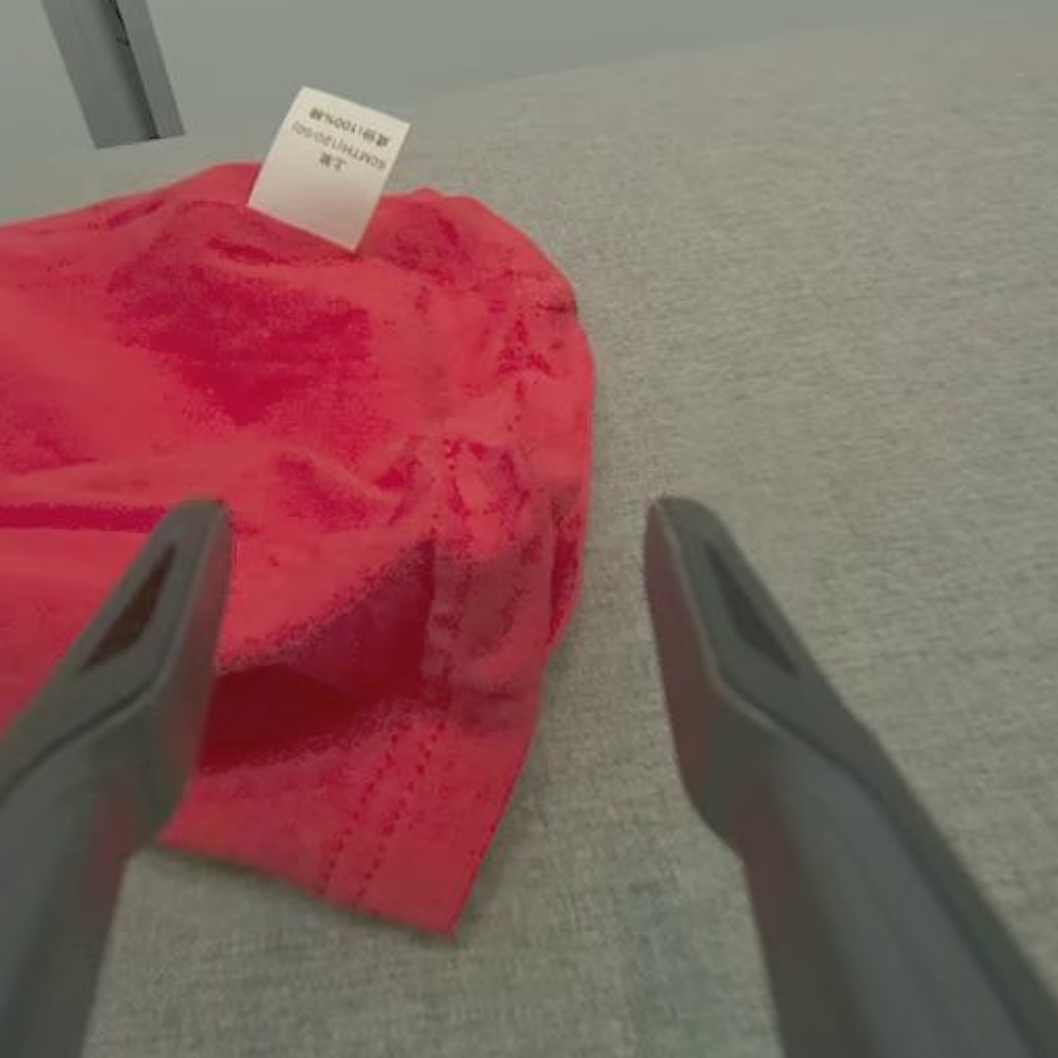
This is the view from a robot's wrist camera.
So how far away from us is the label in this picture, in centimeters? About 21.8 centimetres
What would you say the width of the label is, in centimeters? About 2.5 centimetres
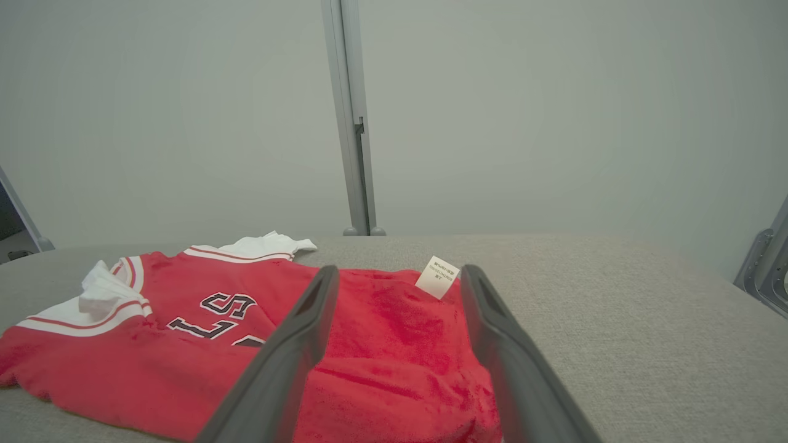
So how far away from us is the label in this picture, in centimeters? About 24.7 centimetres
